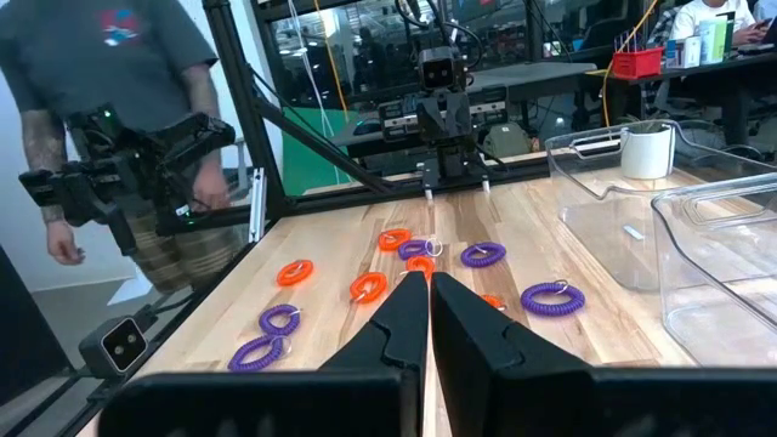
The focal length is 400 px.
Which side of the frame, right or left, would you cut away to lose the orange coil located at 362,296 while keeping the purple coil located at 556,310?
Left.
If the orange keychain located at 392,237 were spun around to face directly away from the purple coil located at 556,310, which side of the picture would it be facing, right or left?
Left.
